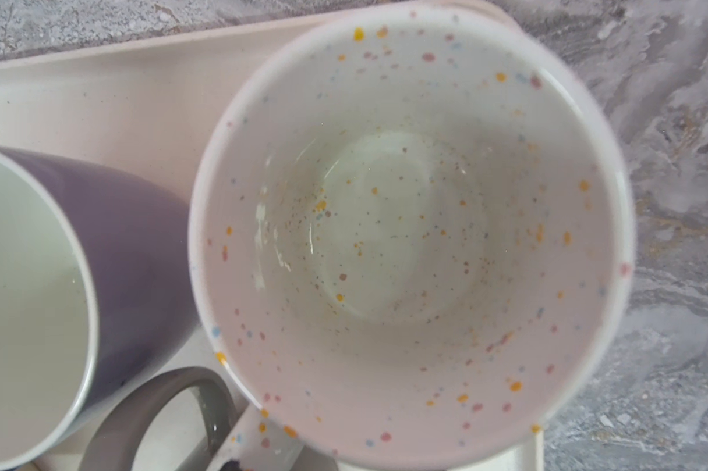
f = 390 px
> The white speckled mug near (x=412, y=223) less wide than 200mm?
Yes.
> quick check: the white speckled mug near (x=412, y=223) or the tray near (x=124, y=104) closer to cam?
white speckled mug
